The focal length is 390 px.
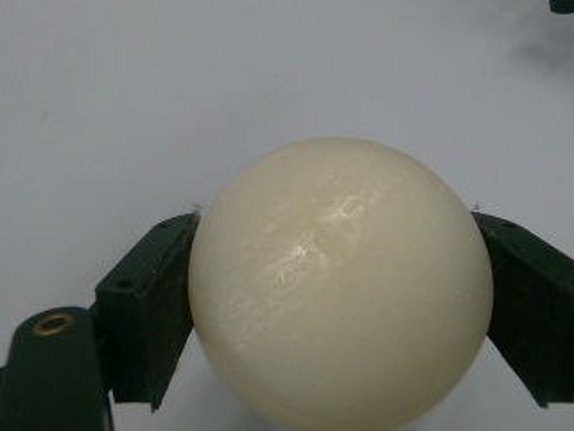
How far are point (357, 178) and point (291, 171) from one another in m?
0.01

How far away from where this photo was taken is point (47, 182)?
0.592ft

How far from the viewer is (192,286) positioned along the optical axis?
7.9 centimetres

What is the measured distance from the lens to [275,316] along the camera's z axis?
0.07m

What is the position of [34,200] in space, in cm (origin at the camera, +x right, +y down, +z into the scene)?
(-11.4, -0.7, 17.6)

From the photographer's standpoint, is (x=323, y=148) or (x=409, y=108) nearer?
(x=323, y=148)

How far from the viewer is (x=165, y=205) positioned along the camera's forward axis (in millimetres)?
174

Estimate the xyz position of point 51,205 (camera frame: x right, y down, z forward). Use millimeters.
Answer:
(-106, -4, 175)

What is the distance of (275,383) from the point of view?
6.9cm

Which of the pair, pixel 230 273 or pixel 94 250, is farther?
pixel 94 250

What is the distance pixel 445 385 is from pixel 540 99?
18.9 cm

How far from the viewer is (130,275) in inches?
2.77

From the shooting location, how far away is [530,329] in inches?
2.94

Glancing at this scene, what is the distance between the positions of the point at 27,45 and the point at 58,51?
2.0 centimetres

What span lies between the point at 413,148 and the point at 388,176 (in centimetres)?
11.9

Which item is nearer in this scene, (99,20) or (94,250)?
(94,250)

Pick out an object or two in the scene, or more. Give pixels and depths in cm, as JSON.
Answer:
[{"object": "cream-coloured ball", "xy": [338, 284], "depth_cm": 7.0}]

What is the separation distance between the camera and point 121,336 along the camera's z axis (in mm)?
67
